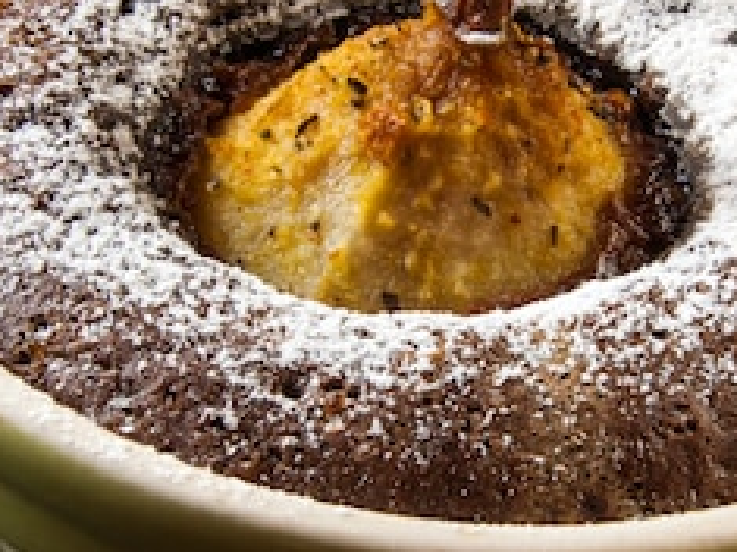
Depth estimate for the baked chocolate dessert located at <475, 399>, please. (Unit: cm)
I'd estimate 25.1 cm.
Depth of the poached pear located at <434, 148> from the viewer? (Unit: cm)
Around 27.2 cm.
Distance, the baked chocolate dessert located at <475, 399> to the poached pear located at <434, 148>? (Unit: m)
About 0.029 m.
